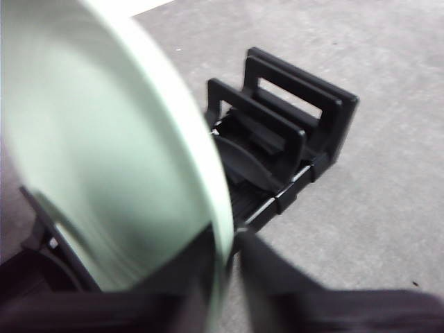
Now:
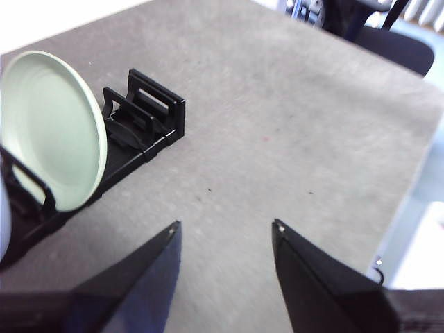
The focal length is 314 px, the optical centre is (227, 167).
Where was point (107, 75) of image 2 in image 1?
[202, 67]
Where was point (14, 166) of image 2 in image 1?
[57, 222]
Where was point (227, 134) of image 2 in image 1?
[415, 162]
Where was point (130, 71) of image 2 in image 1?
[250, 51]
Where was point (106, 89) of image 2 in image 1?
[213, 82]
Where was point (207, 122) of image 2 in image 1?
[372, 138]
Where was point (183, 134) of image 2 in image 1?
[335, 161]
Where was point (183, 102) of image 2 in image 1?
[355, 101]
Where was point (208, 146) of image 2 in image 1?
[385, 183]
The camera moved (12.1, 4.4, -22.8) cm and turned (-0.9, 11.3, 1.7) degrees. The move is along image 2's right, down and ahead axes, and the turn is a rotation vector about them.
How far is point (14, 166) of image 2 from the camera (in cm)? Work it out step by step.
In image 1: (57, 222)
Lens distortion: small
Without the rotation = (57, 222) rotated by (0.9, -11.3, -1.7) degrees = (-31, 231)
Disparity in y = 231 − 166 = 65 px
Pixels from centre = 231 − 167 = 64 px
Depth = (focal length × move down − pixels from centre × move ahead) ÷ disparity = (314 × 4.4 − 64 × (-22.8)) ÷ 65 = (1381.6 − (-1459.2)) ÷ 65 = 2840.8 ÷ 65 = 43.7 cm
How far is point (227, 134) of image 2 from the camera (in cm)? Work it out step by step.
In image 1: (415, 162)
Lens distortion: small
Without the rotation = (415, 162) rotated by (0.9, -11.3, -1.7) degrees = (339, 154)
Disparity in x = 339 − 227 = 112 px
Pixels from centre = 339 − 227 = 112 px
Depth = (focal length × move right − pixels from centre × move ahead) ÷ disparity = (314 × 12.1 − 112 × (-22.8)) ÷ 112 = (3799.4 − (-2553.6)) ÷ 112 = 6353 ÷ 112 = 56.7 cm
